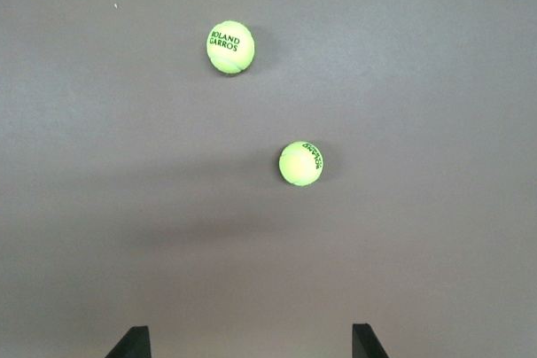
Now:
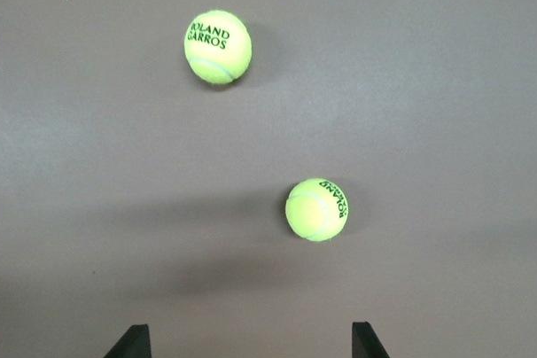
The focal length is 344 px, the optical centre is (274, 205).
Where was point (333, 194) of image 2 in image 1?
[312, 152]
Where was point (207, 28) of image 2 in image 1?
[224, 36]
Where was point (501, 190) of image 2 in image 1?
[434, 150]
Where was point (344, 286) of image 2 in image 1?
[321, 219]
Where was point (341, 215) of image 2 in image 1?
[317, 167]
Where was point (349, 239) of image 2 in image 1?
[325, 185]
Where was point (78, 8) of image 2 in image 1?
[125, 13]
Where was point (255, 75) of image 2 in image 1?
[257, 65]
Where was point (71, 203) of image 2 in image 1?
[123, 159]
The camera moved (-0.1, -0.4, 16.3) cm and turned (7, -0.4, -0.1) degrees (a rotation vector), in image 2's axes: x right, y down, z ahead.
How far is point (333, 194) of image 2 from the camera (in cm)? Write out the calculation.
Match in image 1: (312, 152)
Lens distortion: small
With the camera's turn undone = (312, 152) rotated by (-7, 0.4, 0.1) degrees = (314, 194)
Parallax in x = 314 - 333 = -19 px
Pixels from centre = 314 - 274 = 40 px
Depth = (focal length * move right - pixels from centre * move ahead) / parallax = (344 * (-0.1) - 40 * 16.3) / (-19) = (-34.4 - 652) / (-19) = -686.4 / (-19) = 36.1 cm
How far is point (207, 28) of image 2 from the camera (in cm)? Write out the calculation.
Match in image 1: (224, 36)
Lens distortion: small
With the camera's turn undone = (224, 36) rotated by (-7, 0.4, 0.1) degrees = (229, 86)
Parallax in y = 86 - 28 = 58 px
Pixels from centre = 86 - 205 = -119 px
Depth = (focal length * move down - pixels from centre * move ahead) / parallax = (344 * (-0.4) - (-119) * 16.3) / 58 = (-137.6 - (-1939.7)) / 58 = 1802.1 / 58 = 31.1 cm
